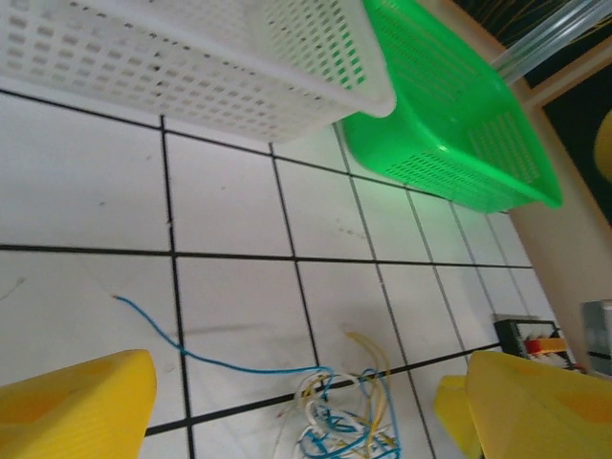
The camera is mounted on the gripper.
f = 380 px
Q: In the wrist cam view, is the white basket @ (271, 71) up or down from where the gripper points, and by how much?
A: 2.3 inches up
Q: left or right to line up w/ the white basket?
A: left
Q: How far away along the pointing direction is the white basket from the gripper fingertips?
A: 6.5 inches
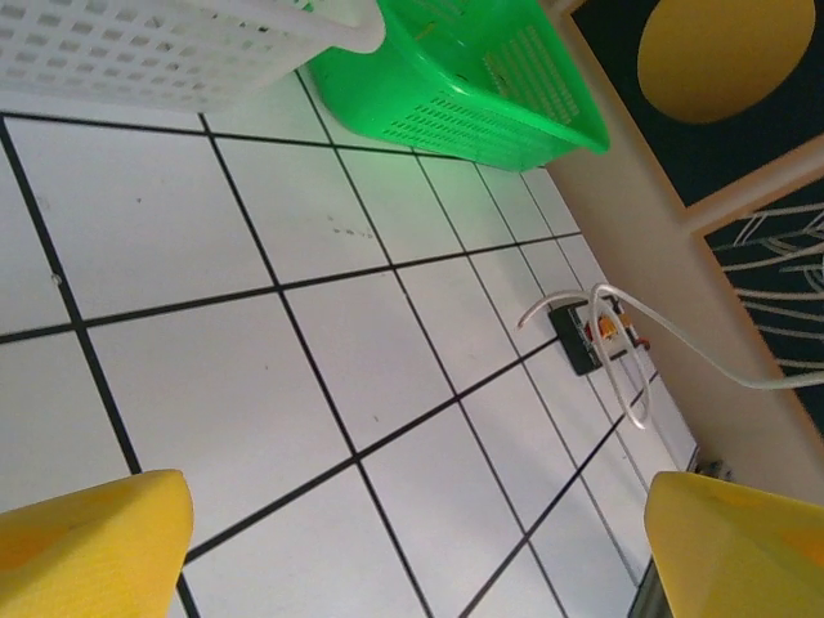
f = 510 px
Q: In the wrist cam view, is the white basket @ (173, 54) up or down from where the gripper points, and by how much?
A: 3.0 inches up
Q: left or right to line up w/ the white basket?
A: left
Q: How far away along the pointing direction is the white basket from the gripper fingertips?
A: 6.9 inches
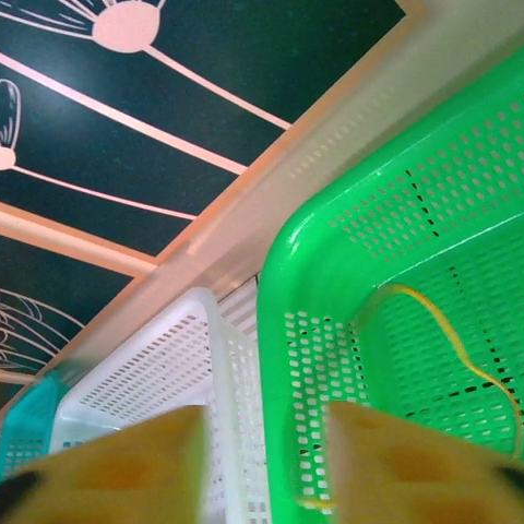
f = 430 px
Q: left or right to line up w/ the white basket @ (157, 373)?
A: left
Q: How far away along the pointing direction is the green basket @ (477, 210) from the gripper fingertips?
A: 8.2 inches
